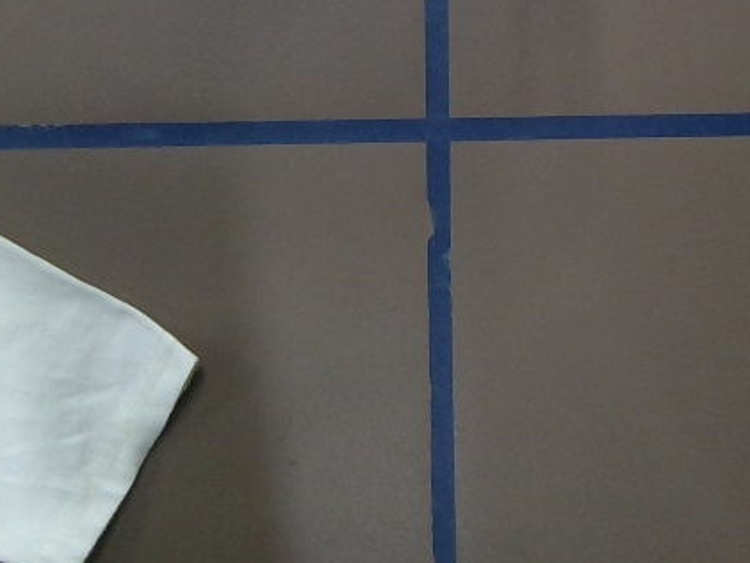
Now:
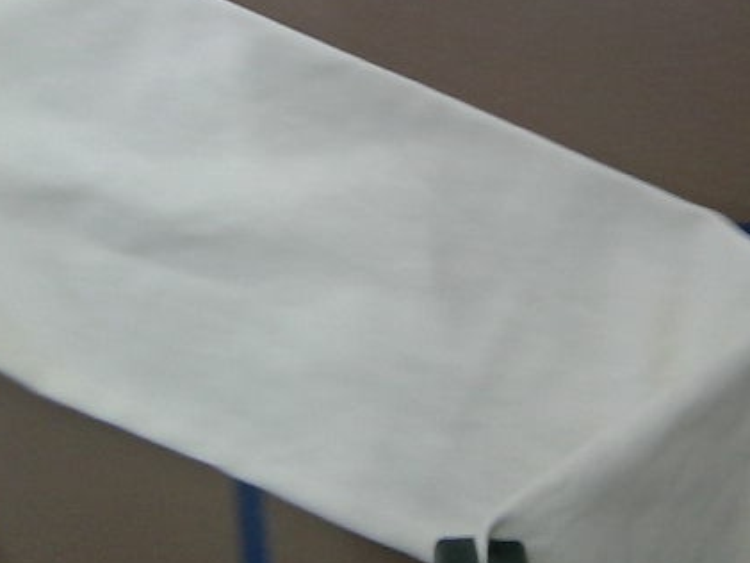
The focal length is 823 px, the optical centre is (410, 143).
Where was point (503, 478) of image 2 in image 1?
out of view
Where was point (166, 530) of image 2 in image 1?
out of view
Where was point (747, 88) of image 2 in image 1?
out of view
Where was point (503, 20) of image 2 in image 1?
out of view
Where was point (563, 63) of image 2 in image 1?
out of view
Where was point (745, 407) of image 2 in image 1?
out of view
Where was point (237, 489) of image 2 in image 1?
out of view
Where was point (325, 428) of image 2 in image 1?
out of view
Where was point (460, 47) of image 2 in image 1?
out of view
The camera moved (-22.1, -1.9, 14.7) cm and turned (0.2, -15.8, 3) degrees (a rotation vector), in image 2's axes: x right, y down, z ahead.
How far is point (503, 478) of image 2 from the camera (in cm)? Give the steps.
In image 1: out of view, so can't triangulate
Estimated depth: about 24.2 cm
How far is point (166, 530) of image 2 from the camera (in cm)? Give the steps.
In image 1: out of view, so can't triangulate
Estimated depth: about 27.7 cm
